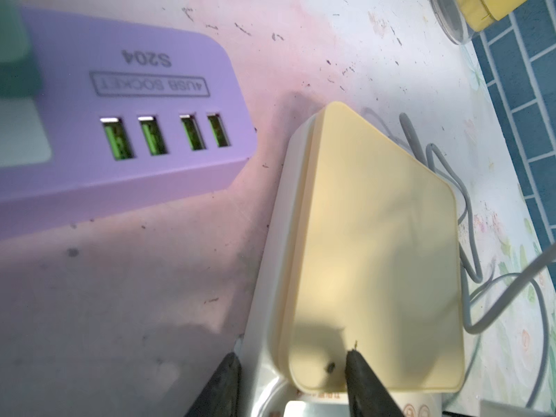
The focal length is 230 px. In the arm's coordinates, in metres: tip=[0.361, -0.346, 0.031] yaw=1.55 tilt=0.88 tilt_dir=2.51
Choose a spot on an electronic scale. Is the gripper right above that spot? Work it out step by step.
Electronic scale: pixel (375, 235)
Spot straight below the gripper: (293, 355)
Gap right in the image: about 0.044 m
Gap up in the image: about 0.049 m
Image right, in the arm's axes = (cos(yaw), sin(yaw)) = (cos(1.55), sin(1.55)) = (0.021, 1.000)
Image up, in the arm's axes = (-sin(yaw), cos(yaw)) = (-1.000, 0.021)
Move = gap right * image right + gap up * image up = 0.044 * (0.021, 1.000) + 0.049 * (-1.000, 0.021) = (-0.048, 0.045) m
Goal = tip + move = (0.361, -0.346) + (-0.048, 0.045) = (0.313, -0.301) m
Distance to move = sqrt((-0.048)^2 + 0.045^2) = 0.066 m
Lined up (within 0.02 m)? 0.066 >= 0.02, so no
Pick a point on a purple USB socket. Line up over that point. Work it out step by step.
Purple USB socket: pixel (129, 82)
Spot straight below the gripper: (293, 355)
Gap right in the image: about -0.066 m
Gap up in the image: about 0.087 m
Image right, in the arm's axes = (cos(yaw), sin(yaw)) = (cos(1.55), sin(1.55)) = (0.021, 1.000)
Image up, in the arm's axes = (-sin(yaw), cos(yaw)) = (-1.000, 0.021)
Move = gap right * image right + gap up * image up = -0.066 * (0.021, 1.000) + 0.087 * (-1.000, 0.021) = (-0.088, -0.064) m
Goal = tip + move = (0.361, -0.346) + (-0.088, -0.064) = (0.273, -0.410) m
Distance to move = sqrt((-0.088)^2 + (-0.064)^2) = 0.109 m
Already lined up (within 0.02 m)? 0.109 >= 0.02, so no
